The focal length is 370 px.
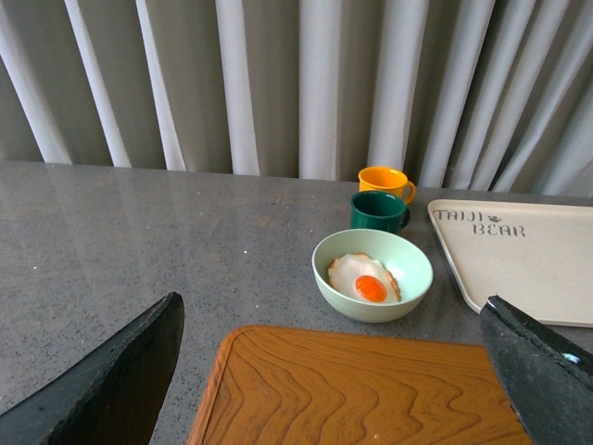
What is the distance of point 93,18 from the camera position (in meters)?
0.574

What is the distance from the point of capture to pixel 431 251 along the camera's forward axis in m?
0.510

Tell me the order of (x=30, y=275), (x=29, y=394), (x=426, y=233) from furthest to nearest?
(x=426, y=233)
(x=30, y=275)
(x=29, y=394)

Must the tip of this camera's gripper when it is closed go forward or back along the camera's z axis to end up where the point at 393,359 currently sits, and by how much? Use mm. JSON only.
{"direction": "forward", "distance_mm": 242}

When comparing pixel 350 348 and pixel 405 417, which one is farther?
pixel 350 348

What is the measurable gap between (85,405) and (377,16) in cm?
61.7

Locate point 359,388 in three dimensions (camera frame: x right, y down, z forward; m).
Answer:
(0.055, 0.138, 0.317)

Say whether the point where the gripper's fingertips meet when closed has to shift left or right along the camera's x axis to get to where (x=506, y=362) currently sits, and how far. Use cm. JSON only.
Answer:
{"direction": "right", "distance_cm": 4.2}

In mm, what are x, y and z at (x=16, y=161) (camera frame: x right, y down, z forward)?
(-592, -140, 775)

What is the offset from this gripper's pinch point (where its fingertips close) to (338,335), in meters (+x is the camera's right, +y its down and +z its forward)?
(0.033, 0.084, 0.263)

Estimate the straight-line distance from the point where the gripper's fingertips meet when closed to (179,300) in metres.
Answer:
0.040

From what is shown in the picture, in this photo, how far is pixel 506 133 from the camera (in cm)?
59.9

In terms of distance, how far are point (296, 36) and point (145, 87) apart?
0.974ft

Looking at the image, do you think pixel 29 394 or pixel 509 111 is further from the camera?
pixel 509 111

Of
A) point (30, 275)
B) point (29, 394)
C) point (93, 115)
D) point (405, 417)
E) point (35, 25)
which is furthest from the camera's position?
point (93, 115)

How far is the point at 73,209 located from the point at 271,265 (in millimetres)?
364

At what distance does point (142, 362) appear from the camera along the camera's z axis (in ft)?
0.254

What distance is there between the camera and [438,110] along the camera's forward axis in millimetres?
606

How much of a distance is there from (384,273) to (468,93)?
1.165 ft

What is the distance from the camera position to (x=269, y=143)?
0.684 meters

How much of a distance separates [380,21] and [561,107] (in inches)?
12.57

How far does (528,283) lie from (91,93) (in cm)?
78.2

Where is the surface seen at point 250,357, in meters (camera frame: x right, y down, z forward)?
(-0.042, 0.120, 0.343)

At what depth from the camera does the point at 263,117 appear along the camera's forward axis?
2.123 ft

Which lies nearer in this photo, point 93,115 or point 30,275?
point 30,275

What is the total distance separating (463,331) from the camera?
38.9 cm

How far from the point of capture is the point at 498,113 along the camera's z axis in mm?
585
